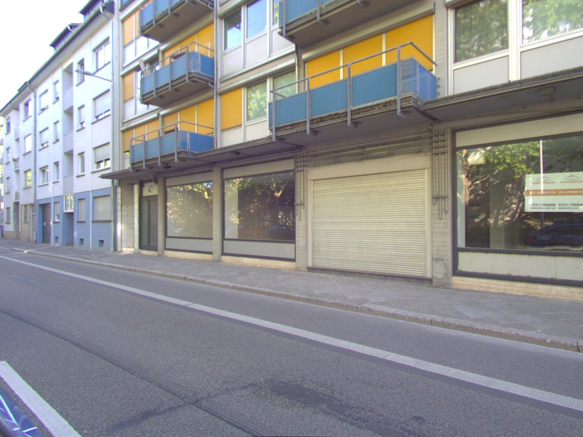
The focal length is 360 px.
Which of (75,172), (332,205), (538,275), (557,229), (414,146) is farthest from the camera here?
(75,172)

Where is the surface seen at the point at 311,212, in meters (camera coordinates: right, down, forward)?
(0.57, -0.17, 10.41)

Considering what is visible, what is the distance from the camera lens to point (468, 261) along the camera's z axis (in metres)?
7.66

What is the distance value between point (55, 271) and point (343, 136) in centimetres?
1085

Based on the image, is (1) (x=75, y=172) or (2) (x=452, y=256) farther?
(1) (x=75, y=172)

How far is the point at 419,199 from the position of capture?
27.4 feet

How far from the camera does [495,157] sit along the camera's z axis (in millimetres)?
8853

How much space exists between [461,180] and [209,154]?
7561 millimetres

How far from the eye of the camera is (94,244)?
20.7 metres

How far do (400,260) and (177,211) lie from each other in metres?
10.9

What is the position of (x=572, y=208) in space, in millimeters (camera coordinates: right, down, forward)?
(5033, -168, 6554)

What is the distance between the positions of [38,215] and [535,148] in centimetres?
3262

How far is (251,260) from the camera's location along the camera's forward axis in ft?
39.4

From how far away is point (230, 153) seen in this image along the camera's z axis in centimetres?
1148

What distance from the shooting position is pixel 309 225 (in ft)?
34.3

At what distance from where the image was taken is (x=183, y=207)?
16.4 m

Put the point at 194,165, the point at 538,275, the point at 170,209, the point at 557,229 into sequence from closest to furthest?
the point at 538,275 → the point at 194,165 → the point at 170,209 → the point at 557,229

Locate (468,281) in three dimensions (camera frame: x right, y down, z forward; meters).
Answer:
(3.70, 1.28, 7.62)

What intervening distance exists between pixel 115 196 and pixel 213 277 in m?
11.3

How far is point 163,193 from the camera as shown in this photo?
15.8 metres

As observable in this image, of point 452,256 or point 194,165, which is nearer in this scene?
point 452,256

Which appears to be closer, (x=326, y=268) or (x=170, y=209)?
(x=326, y=268)

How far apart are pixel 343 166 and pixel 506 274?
4.50m
